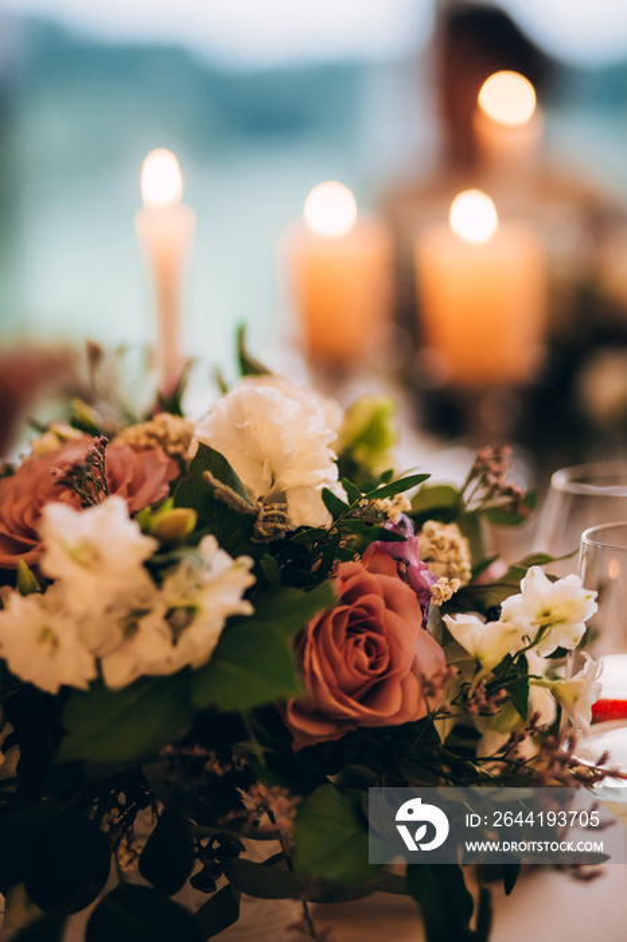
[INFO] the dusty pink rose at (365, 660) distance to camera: 18 in
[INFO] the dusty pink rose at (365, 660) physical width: 2 in
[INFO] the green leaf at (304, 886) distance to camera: 19 in
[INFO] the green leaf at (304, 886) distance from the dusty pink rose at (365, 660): 3 in
